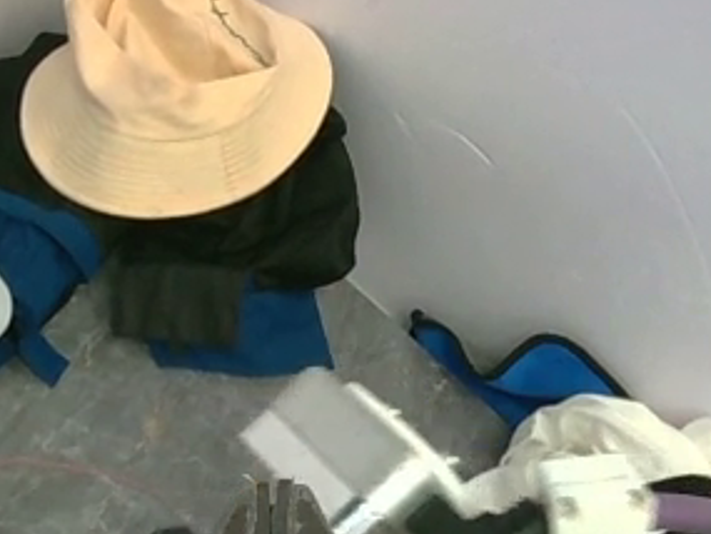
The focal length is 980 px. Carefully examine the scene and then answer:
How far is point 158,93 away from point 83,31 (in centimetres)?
8.4

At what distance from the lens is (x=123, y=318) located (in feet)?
2.512

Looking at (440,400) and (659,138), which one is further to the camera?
(440,400)

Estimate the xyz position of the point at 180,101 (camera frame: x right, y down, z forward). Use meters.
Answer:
(-0.131, -0.122, 0.737)

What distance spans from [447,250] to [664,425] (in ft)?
0.799

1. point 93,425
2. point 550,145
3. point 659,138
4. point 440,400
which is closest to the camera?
point 93,425

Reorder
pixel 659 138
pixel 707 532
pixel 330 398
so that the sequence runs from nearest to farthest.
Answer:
pixel 330 398
pixel 707 532
pixel 659 138

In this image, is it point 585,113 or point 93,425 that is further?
point 585,113

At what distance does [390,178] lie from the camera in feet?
2.985

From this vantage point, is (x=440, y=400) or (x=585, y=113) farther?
(x=440, y=400)

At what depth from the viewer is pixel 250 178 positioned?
79.2 centimetres

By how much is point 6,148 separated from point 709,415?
0.618 meters

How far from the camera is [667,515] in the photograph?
23.7 centimetres

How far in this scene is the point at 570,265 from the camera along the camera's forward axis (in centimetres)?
84.4

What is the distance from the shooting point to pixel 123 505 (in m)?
0.682

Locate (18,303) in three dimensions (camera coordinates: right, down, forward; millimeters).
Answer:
(-240, 26, 681)

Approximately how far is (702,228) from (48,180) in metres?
0.501

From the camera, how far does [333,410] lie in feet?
0.686

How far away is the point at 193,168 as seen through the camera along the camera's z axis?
758 mm

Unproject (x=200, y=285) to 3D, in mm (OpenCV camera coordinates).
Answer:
(-121, 15, 759)

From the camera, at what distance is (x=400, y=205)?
0.916m

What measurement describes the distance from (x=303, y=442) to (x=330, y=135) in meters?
0.681
